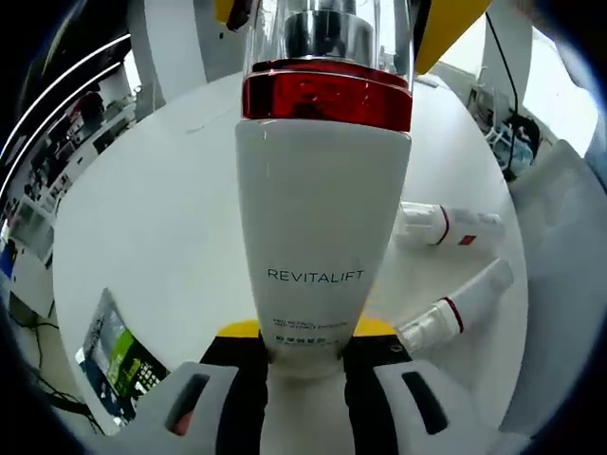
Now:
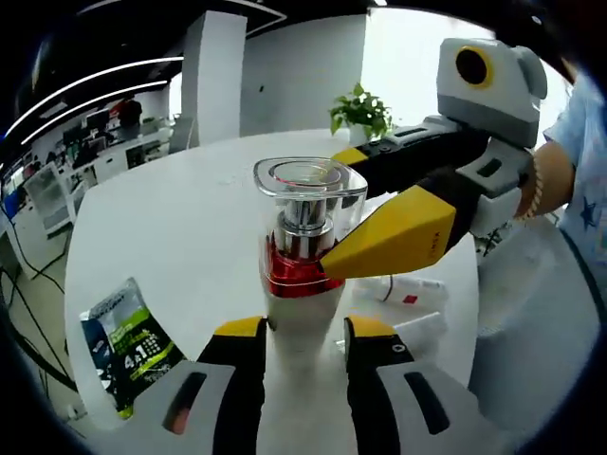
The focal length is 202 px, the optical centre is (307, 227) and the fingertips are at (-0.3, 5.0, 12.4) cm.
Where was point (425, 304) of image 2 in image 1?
[482, 246]
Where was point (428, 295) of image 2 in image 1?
[486, 234]
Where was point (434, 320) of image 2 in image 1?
[502, 270]
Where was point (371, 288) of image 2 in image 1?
[422, 230]
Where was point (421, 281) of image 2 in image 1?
[477, 215]
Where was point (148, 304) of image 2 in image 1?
[128, 323]
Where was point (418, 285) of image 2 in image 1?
[476, 222]
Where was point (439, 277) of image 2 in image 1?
[492, 209]
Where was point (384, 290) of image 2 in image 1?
[439, 231]
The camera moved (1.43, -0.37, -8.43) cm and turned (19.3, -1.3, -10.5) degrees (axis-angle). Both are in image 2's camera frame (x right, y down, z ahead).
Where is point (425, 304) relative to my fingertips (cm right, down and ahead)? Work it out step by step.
Same point in image 1: (482, 246)
Lens distortion: too large to triangulate
Depth ≈ 19.6 cm
Right of the camera ≈ 14.0 cm
Down from the camera ≈ 9.2 cm
From the fingertips = (right, down, depth) − fingertips = (14.0, 9.2, 19.6) − (-0.3, 5.0, 12.4) = (14.3, 4.2, 7.2) cm
Between the fingers? no
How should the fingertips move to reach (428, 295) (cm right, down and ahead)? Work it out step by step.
Same point in image 1: (486, 234)
Lens distortion: too large to triangulate
Depth ≈ 19.3 cm
Right of the camera ≈ 14.0 cm
Down from the camera ≈ 7.8 cm
From the fingertips = (right, down, depth) − fingertips = (14.0, 7.8, 19.3) − (-0.3, 5.0, 12.4) = (14.3, 2.8, 6.9) cm
Between the fingers? no
